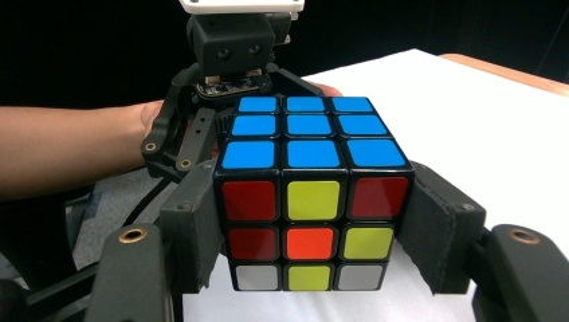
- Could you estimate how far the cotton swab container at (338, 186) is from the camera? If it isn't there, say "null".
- null
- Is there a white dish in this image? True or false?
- false
- Can you tell me whether the point at (336, 171) or the point at (164, 108) is closer to the camera?
- the point at (336, 171)
- Locate the cube with one point. If it isn't there, say "null".
- (309, 195)
- From where this photo was taken, how far away is the point at (290, 161)?
- approximately 2.9 inches
